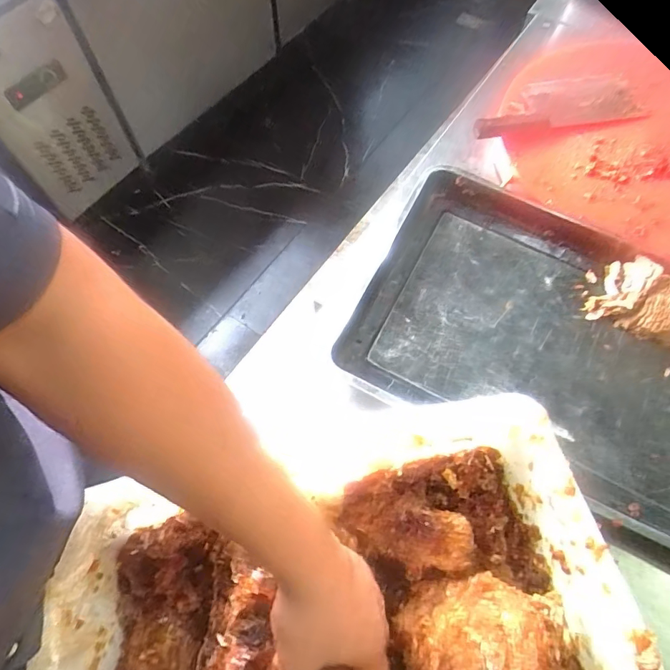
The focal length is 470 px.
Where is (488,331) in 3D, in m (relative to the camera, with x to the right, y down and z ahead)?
(0.208, -0.004, 0.630)

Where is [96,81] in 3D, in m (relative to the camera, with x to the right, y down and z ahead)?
(-0.657, -0.699, 1.281)

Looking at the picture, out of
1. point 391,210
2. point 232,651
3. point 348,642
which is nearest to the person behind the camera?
point 348,642

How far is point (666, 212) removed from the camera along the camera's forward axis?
644 millimetres

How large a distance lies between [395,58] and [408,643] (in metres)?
2.000

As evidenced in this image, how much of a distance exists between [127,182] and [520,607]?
67.03 inches

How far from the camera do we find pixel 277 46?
1.642m

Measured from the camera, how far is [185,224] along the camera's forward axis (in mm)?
1701

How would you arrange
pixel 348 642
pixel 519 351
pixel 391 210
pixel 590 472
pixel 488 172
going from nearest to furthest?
pixel 348 642 → pixel 590 472 → pixel 519 351 → pixel 488 172 → pixel 391 210

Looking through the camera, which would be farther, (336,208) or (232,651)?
(336,208)

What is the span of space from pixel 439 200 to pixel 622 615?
55.4 centimetres

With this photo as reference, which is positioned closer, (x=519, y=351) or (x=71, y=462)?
(x=71, y=462)

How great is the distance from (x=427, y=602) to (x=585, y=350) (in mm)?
384

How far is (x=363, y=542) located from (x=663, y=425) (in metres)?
0.396

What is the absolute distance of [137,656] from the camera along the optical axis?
16.06 inches

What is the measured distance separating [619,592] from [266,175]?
1637 millimetres

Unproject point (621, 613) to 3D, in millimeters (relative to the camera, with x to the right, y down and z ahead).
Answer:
(221, 215, 359)

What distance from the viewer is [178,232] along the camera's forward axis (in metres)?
1.694

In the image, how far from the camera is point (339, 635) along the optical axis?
332 mm

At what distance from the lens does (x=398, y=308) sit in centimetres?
63.5

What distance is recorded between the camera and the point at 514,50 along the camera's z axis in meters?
0.930

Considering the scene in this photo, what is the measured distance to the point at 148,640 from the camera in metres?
0.413

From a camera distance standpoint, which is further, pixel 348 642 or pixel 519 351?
pixel 519 351
